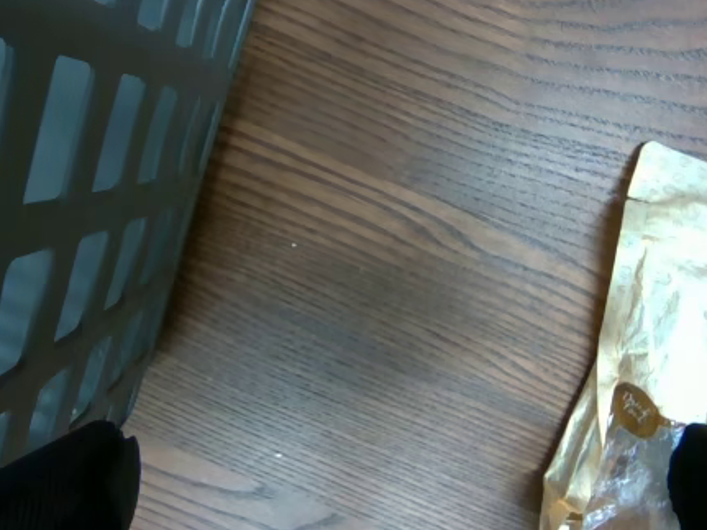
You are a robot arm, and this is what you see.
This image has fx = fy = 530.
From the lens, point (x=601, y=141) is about 8.7 inches away.
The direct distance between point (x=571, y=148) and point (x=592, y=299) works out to 2.7 inches.
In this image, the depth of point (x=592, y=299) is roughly 9.2 inches.
